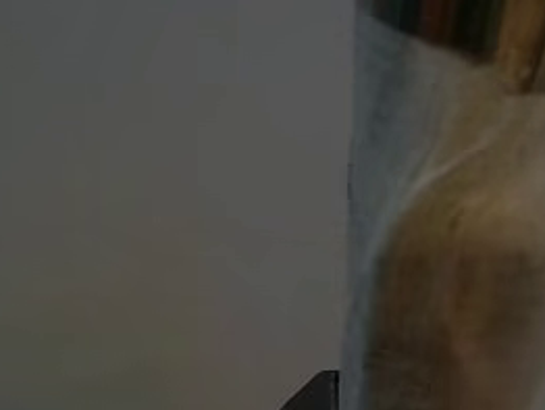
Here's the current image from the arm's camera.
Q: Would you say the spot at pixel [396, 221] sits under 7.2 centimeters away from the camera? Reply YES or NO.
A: YES.
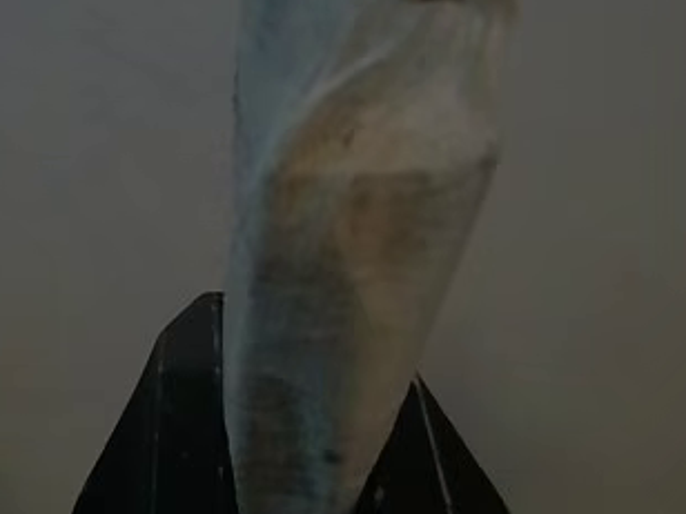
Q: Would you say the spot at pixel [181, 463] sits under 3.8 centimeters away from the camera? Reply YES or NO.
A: NO.
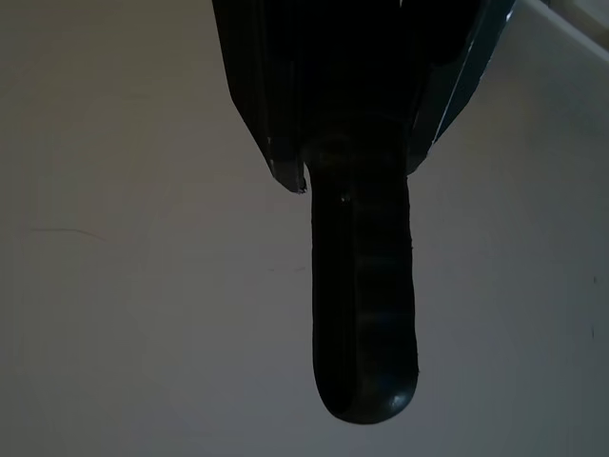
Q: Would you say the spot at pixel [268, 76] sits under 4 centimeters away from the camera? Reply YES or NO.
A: NO.
